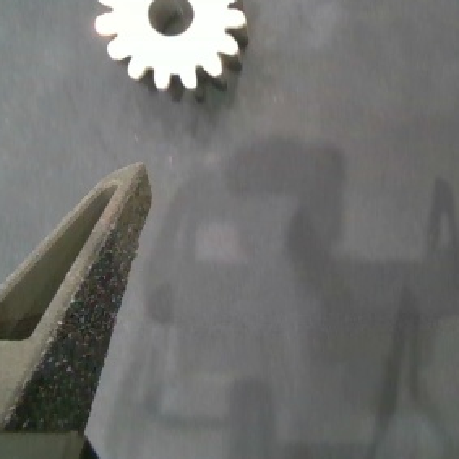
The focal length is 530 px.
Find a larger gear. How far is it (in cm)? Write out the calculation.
Pixel: (174, 21)
Edge pixels: (109, 12), (242, 12)
Apparent size = 242 - 109 = 133 px
Physical size ≈ 4.5 cm
Distance = focal length × physical size / apparent size = 530 × 4.5 / 133 = 17.9 cm
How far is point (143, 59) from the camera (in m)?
0.181
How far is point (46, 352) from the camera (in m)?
0.075
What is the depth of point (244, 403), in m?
0.223
